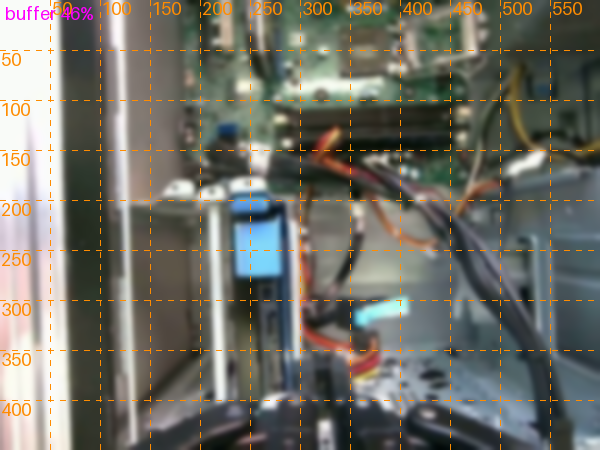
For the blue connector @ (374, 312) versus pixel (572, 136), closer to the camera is the blue connector @ (374, 312).
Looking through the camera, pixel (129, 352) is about 17.1 cm away.
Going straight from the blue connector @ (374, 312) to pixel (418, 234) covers 19.1 cm.
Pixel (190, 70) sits 32.5 cm from the camera.
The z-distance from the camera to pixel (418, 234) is 33.1 cm.
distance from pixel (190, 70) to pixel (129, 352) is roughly 25.0 cm
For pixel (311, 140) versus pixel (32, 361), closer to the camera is pixel (311, 140).
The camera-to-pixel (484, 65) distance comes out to 30.2 cm.
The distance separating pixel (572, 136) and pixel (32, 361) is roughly 53.1 cm.
